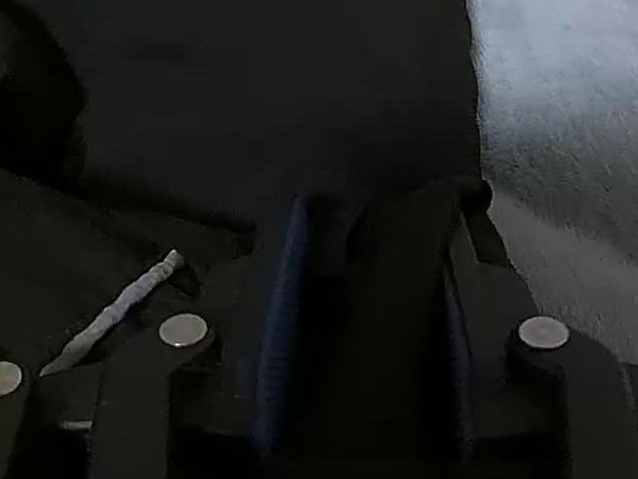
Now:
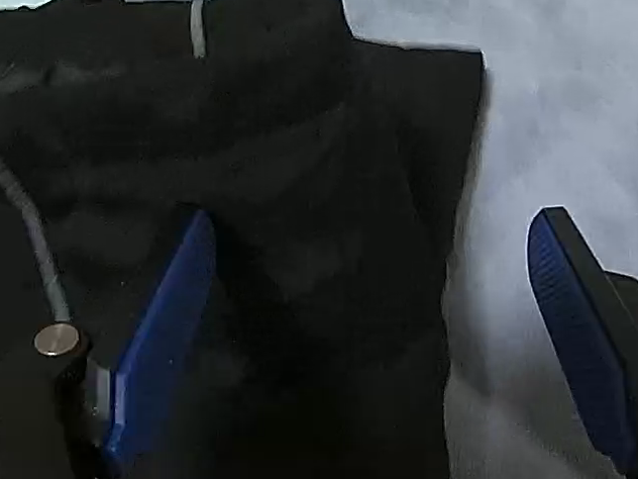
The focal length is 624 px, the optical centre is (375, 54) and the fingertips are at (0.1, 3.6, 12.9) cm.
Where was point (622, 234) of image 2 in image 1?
out of view
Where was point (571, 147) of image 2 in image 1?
out of view
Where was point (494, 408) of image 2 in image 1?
[552, 220]
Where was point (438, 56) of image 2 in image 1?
out of view
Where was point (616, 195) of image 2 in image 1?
out of view
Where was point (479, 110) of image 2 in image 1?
out of view
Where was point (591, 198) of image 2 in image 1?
out of view
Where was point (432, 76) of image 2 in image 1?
out of view
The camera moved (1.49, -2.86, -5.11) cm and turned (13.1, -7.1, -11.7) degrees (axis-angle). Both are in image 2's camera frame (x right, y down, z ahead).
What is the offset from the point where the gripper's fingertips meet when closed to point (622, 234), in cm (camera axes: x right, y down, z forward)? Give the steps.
Match in image 1: out of view, so can't triangulate
Depth by eye ≈ 21.4 cm
Right of the camera ≈ 9.2 cm
Down from the camera ≈ 6.8 cm
Offset = (right, down, depth) - fingertips = (9.2, 6.8, 21.4) - (0.1, 3.6, 12.9) = (9.1, 3.2, 8.5) cm
Would the fingertips close on that exact spot? no
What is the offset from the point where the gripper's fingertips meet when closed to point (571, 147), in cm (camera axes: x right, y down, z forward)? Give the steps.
Match in image 1: out of view, so can't triangulate
Depth by eye ≈ 24.5 cm
Right of the camera ≈ 8.0 cm
Down from the camera ≈ 3.8 cm
Offset = (right, down, depth) - fingertips = (8.0, 3.8, 24.5) - (0.1, 3.6, 12.9) = (7.9, 0.2, 11.6) cm
Would the fingertips close on that exact spot? no
